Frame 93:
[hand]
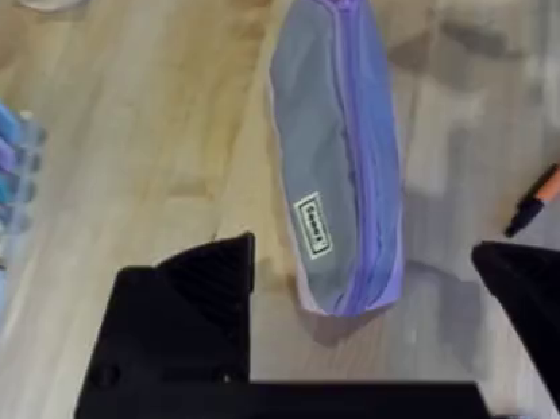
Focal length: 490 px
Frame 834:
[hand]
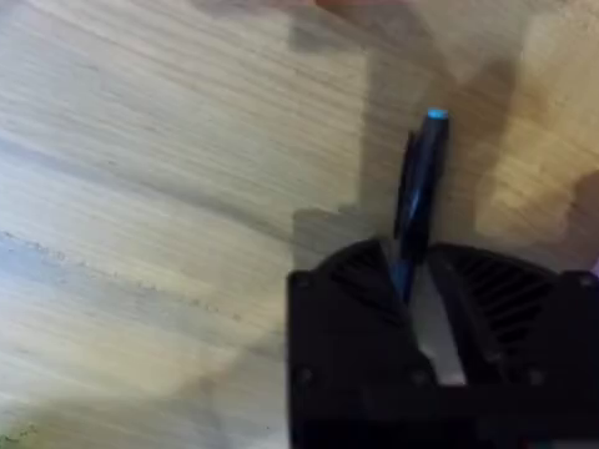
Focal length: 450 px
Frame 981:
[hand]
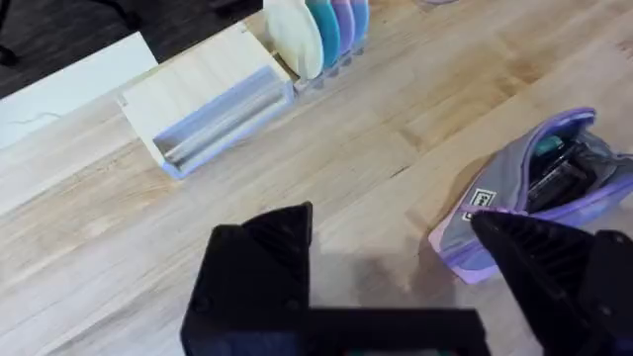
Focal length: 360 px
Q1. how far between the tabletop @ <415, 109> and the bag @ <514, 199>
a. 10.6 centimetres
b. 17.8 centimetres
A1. b

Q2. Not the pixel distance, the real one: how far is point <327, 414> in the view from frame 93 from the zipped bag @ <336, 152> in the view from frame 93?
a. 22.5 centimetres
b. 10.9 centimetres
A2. a

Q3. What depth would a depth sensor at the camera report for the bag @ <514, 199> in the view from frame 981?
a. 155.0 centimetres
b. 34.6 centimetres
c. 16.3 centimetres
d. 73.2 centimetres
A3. b

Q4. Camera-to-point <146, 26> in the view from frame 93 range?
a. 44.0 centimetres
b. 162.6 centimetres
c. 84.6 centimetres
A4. a

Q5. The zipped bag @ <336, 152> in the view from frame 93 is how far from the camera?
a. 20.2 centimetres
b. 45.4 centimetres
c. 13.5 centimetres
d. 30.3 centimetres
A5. d

